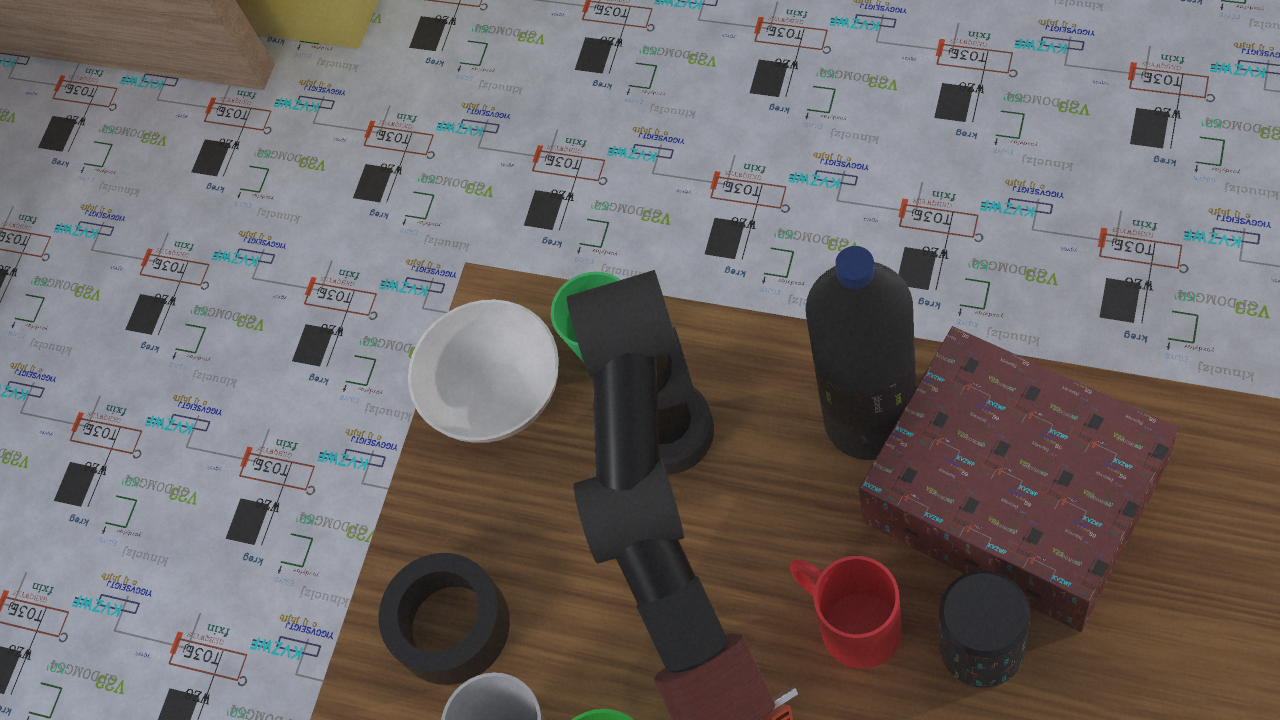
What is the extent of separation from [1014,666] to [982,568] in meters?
0.089

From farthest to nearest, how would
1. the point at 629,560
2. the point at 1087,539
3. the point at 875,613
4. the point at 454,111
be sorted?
1. the point at 454,111
2. the point at 875,613
3. the point at 1087,539
4. the point at 629,560

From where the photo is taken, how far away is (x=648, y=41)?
2.634 metres

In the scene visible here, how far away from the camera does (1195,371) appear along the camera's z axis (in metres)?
2.260

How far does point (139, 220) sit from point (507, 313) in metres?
1.211

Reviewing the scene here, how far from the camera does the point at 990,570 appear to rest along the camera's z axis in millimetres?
1457

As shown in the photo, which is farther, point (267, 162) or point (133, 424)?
point (267, 162)

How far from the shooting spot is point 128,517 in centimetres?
243.1

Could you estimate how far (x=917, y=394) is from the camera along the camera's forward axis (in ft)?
4.886

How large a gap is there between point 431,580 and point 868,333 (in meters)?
0.488

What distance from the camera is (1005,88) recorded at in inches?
98.15

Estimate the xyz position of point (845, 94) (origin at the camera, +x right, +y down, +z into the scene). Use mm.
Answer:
(311, -402, 2534)

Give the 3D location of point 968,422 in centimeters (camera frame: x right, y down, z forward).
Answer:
(28.8, 5.5, 147.0)

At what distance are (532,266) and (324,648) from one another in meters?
0.633

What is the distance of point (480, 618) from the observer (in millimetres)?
1514

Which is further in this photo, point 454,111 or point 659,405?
point 454,111

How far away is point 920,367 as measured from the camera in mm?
1599
